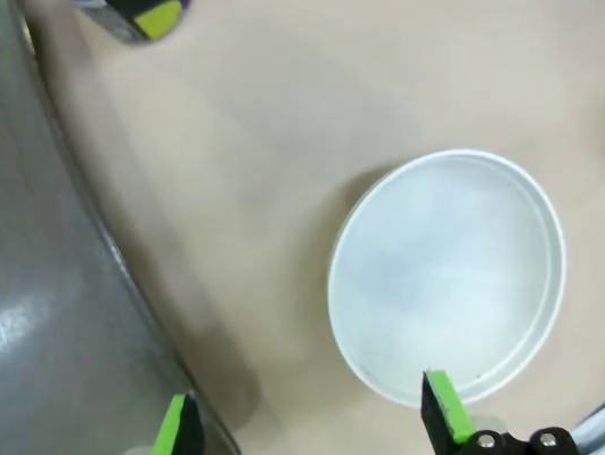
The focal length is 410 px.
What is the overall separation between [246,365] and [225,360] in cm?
1.2

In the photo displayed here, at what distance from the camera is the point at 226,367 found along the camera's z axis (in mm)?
203

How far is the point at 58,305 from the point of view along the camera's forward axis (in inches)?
6.93

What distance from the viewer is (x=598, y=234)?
250 millimetres

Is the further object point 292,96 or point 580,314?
point 580,314

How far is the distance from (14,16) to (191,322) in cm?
18.0

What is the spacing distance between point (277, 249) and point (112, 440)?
0.142 meters

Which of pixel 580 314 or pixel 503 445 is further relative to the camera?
pixel 580 314

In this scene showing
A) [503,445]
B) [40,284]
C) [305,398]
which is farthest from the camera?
[305,398]

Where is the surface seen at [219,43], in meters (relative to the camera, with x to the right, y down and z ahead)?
(-0.038, -0.086, 0.177)

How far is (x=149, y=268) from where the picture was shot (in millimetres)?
187

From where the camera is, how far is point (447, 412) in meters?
0.103

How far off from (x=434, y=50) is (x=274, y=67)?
0.288ft

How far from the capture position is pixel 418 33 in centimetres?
19.7

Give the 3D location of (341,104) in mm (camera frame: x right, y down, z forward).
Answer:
(19, -60, 194)

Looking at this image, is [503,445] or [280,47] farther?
[280,47]

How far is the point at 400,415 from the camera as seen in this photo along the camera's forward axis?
0.234 metres

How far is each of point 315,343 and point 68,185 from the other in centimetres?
14.7

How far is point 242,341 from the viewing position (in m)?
0.203

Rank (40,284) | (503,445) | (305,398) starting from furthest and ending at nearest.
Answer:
(305,398) > (40,284) > (503,445)

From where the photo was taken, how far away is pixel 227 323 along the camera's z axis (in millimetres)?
200

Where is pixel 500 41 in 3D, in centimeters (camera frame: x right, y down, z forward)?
(11.8, -10.9, 20.9)

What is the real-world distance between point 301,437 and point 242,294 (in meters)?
0.097
